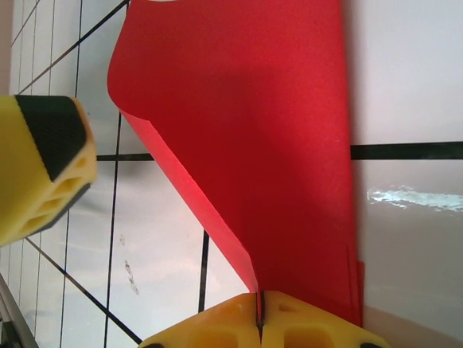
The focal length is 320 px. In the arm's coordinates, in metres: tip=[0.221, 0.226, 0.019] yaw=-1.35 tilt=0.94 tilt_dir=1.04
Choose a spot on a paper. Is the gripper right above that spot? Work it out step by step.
Paper: at (262, 135)
Where the gripper would land: (283, 304)
Offset right in the image ≈ 0.002 m
Offset up in the image ≈ 0.053 m
Image right, in the arm's axes = (cos(yaw), sin(yaw)) = (cos(-1.35), sin(-1.35)) = (0.219, -0.976)
Image up, in the arm's axes = (-sin(yaw), cos(yaw)) = (0.976, 0.219)
Move = offset right * image right + offset up * image up = 0.002 * (0.219, -0.976) + 0.053 * (0.976, 0.219) = (0.052, 0.010) m
New position = tip + move = (0.221, 0.226) + (0.052, 0.010) = (0.273, 0.236) m
Distance to move = sqrt(0.052^2 + 0.010^2) = 0.053 m
Lined up (within 0.02 m)? 0.053 >= 0.02, so no
